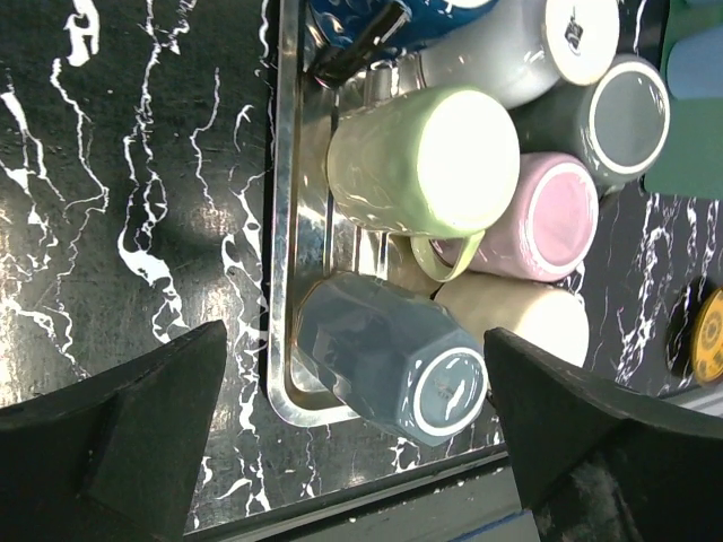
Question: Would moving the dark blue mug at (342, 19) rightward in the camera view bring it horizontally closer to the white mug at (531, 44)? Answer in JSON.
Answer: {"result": "yes"}

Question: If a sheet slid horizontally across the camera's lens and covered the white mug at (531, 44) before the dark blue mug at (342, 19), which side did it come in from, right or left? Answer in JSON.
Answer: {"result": "right"}

